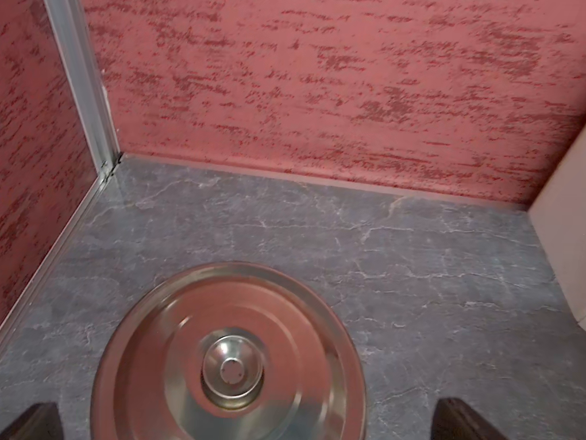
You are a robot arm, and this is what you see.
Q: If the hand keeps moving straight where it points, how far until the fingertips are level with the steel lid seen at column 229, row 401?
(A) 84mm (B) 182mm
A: (B) 182mm
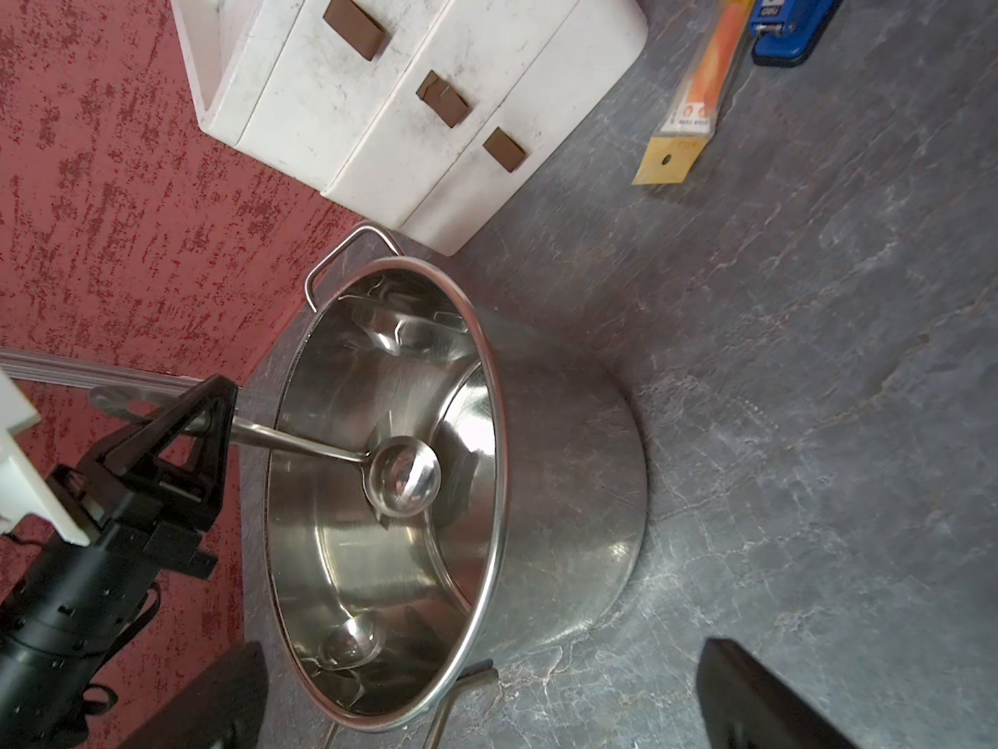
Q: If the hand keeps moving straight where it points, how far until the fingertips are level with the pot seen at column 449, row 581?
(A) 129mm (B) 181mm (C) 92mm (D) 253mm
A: (D) 253mm
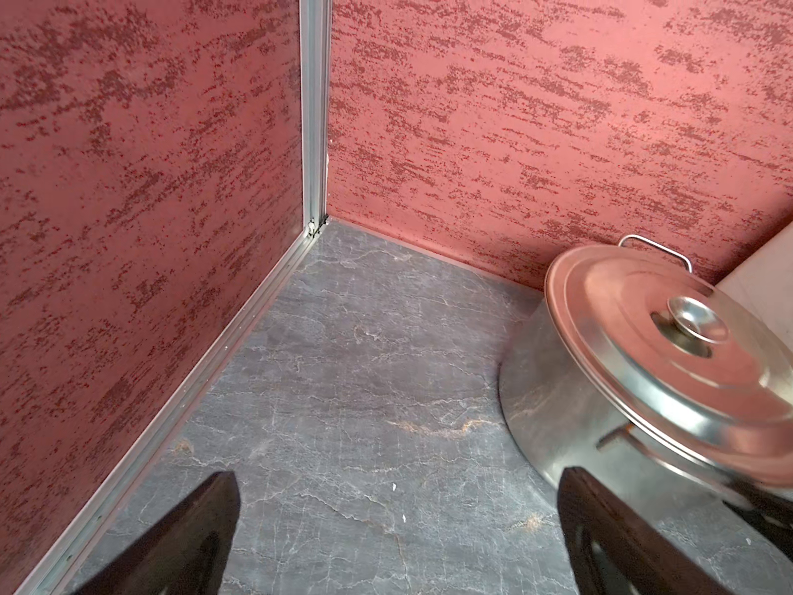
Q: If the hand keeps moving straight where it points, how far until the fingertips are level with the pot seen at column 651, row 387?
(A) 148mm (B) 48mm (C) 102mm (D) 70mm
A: (A) 148mm
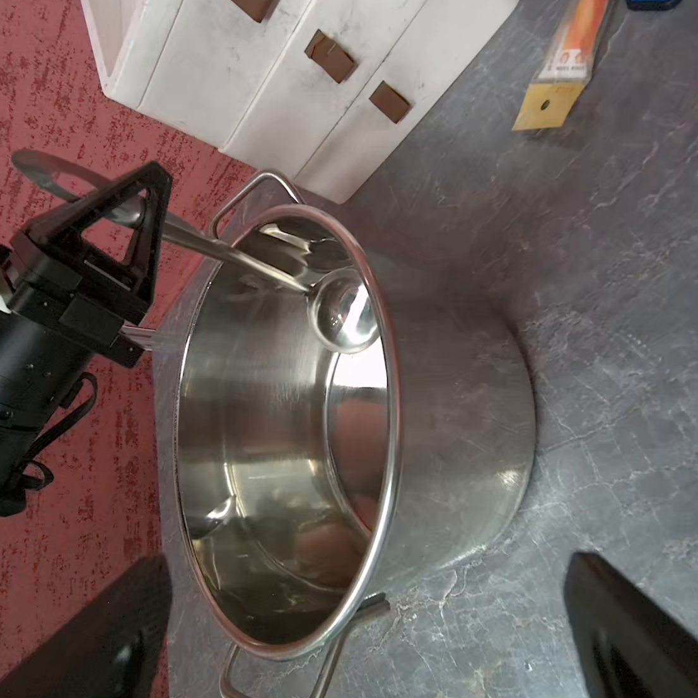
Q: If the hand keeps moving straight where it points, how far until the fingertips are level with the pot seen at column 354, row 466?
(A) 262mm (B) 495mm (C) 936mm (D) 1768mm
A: (A) 262mm
